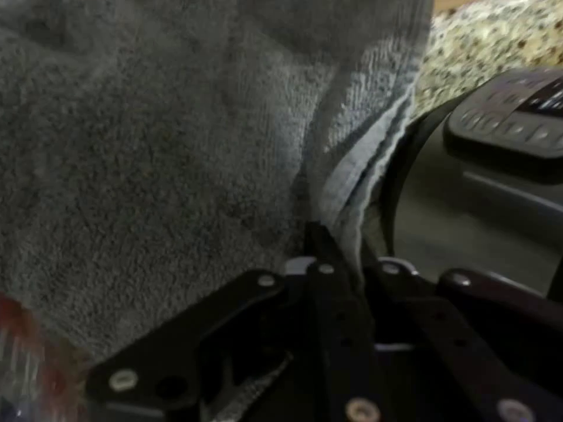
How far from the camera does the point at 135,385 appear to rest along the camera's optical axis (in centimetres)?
8.1

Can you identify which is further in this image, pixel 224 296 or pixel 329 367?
pixel 224 296

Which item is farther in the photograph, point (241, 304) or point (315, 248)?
point (315, 248)

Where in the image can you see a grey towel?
[144, 147]

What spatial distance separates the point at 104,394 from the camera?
0.258ft

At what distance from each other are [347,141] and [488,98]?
223mm

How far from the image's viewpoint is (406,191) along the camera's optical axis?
37.6 cm

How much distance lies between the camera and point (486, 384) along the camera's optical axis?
7.7 cm

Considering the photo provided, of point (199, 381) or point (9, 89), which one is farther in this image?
point (9, 89)

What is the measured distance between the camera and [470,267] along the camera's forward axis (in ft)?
1.07

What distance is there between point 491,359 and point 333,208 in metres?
0.08

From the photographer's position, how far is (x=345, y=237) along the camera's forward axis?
15.1cm

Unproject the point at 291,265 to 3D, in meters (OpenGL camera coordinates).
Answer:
(0.003, -0.017, -0.132)

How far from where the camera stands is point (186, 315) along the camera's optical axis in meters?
0.10

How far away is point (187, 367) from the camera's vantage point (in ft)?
0.29

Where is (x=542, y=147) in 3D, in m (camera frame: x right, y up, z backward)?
(0.165, 0.040, -0.281)

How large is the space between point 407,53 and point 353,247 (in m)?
0.08

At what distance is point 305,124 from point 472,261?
0.20m
